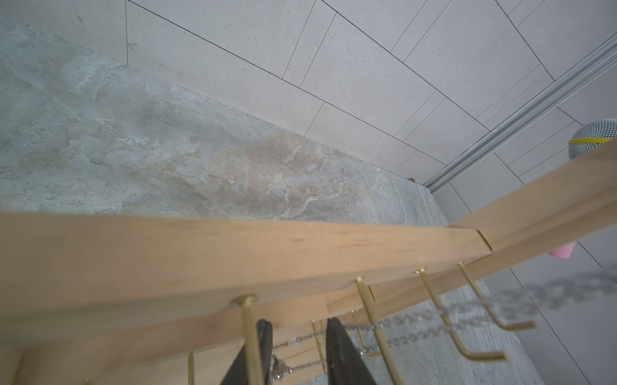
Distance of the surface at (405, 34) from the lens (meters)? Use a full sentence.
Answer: In this image, the depth of the surface at (405, 34) is roughly 0.390 m.
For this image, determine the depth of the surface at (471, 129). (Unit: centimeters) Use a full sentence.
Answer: Relative to the camera, the surface at (471, 129) sits at a depth of 56.7 cm.
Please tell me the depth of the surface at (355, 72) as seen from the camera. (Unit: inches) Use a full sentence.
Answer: The surface at (355, 72) lies at roughly 16.7 in from the camera.
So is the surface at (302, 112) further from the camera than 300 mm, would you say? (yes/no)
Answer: Yes.
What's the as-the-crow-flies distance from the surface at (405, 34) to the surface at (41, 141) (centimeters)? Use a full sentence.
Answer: A string stretched from the surface at (405, 34) to the surface at (41, 141) would measure 50.1 cm.
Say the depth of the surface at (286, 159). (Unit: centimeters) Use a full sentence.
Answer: Seen from the camera, the surface at (286, 159) lies at a depth of 36.2 cm.
